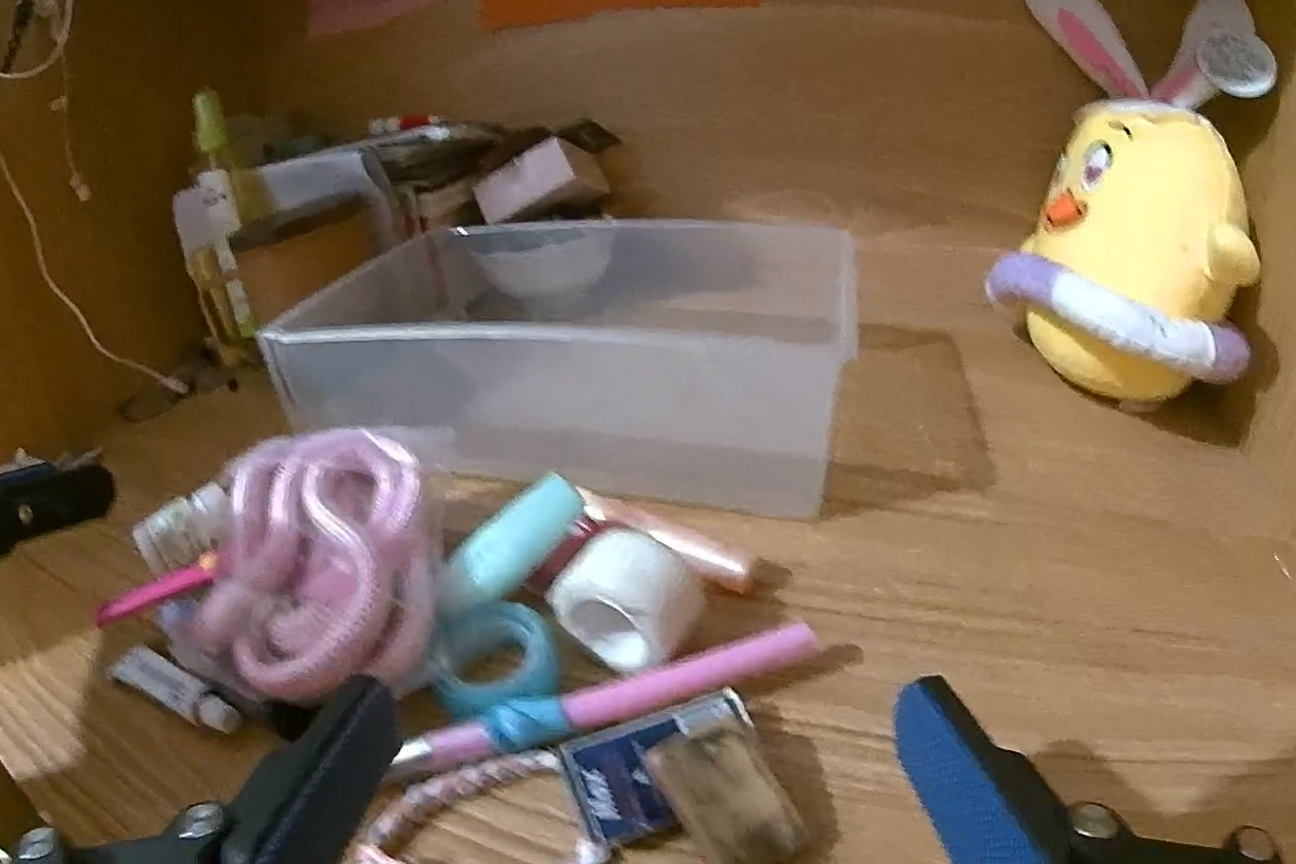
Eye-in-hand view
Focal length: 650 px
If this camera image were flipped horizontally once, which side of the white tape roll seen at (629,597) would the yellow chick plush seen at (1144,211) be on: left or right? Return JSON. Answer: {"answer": "left"}
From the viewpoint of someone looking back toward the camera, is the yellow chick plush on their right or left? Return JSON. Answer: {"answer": "left"}
